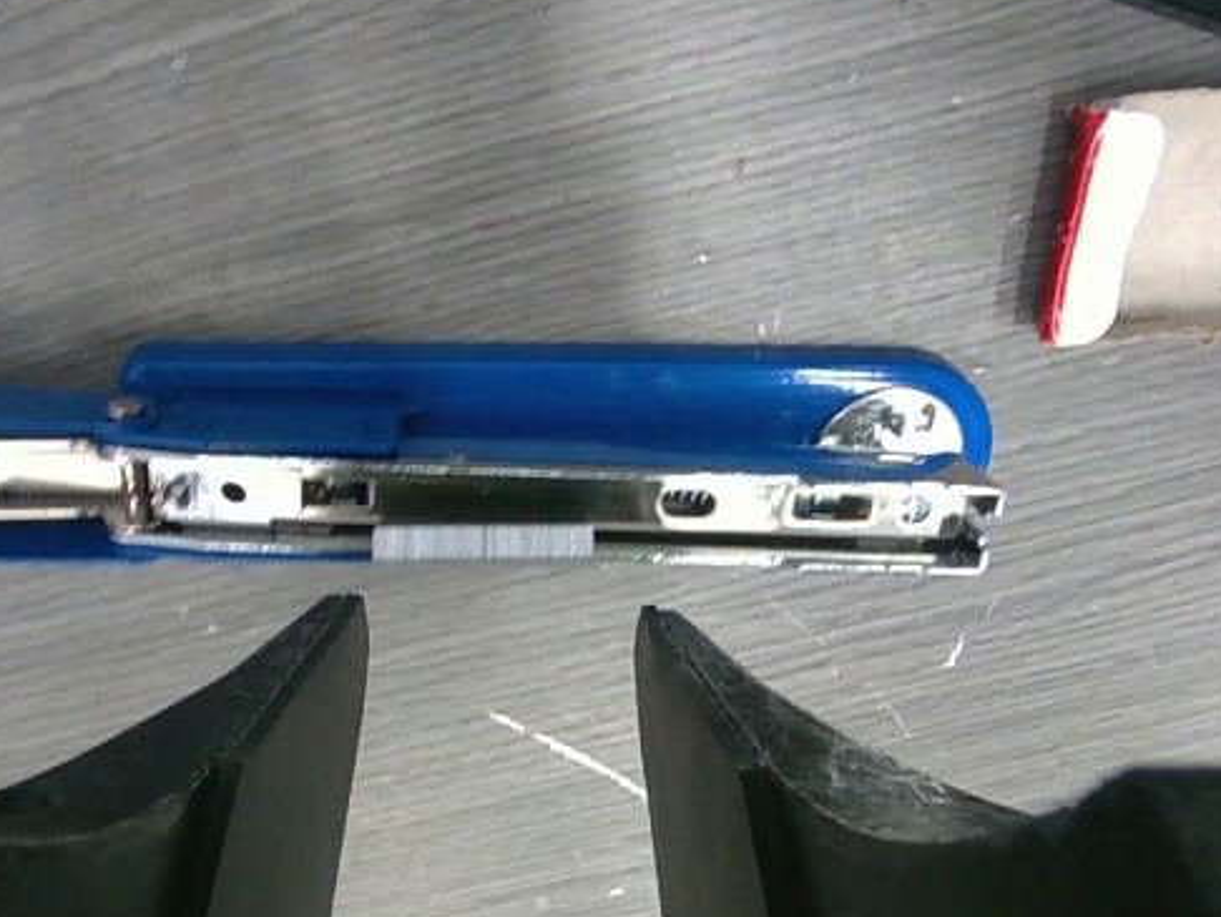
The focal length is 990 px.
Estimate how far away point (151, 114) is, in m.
0.151
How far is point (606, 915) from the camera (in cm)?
23.5
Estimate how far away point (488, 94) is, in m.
0.153
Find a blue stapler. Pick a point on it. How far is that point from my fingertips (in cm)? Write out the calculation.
Where the fingertips would meet: at (495, 621), depth ≈ 14.9 cm
Blue stapler: at (752, 455), depth ≈ 16.2 cm
Forward = object depth - fingertip depth = 16.2 - 14.9 = 1.3 cm
Right of the fingertips ≈ 4.2 cm
Down from the fingertips ≈ -2.6 cm
Total distance = √(forward² + right² + down²) = √(1.3² + 4.2² + (-2.6)²) = 5.1 cm
